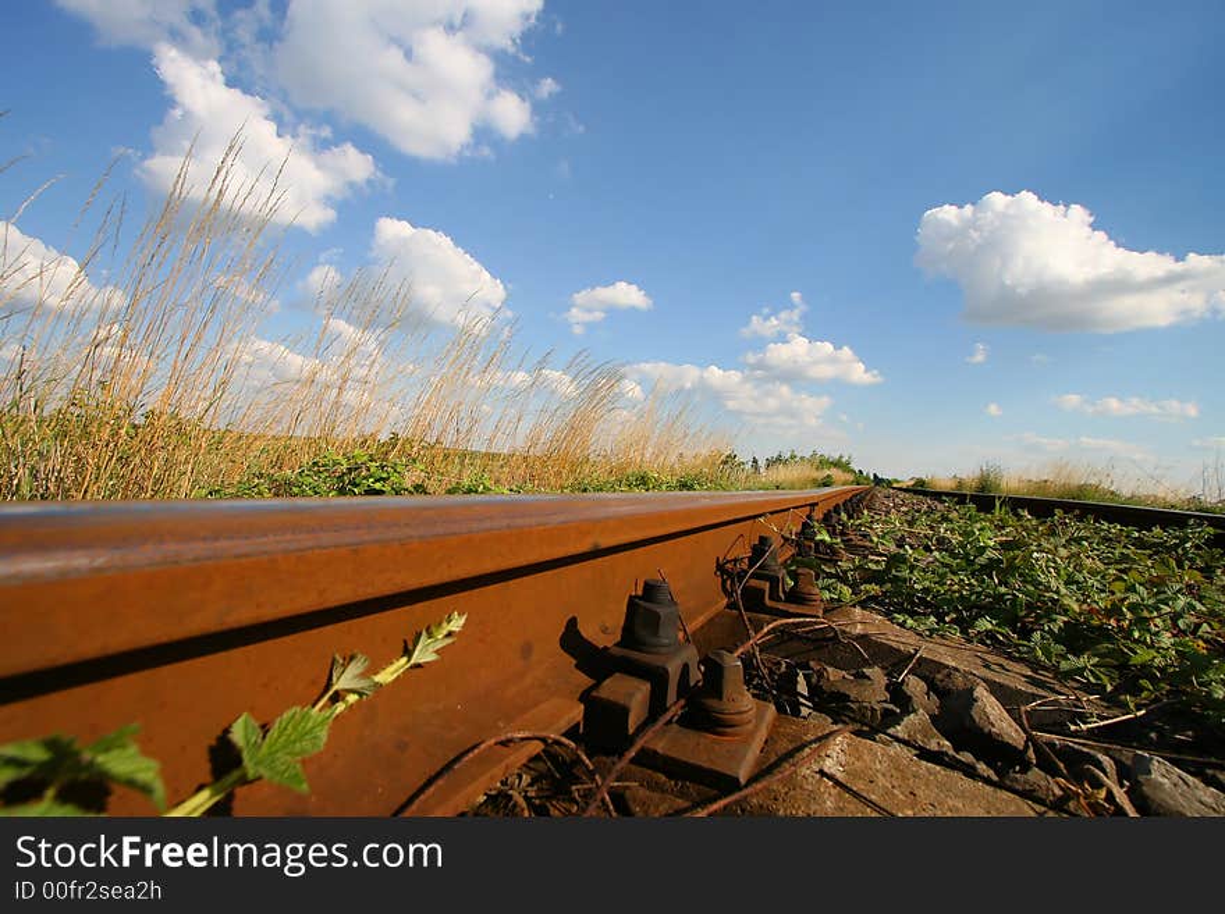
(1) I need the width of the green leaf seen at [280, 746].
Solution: ~3 cm
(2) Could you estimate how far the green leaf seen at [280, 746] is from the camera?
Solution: ~35 cm
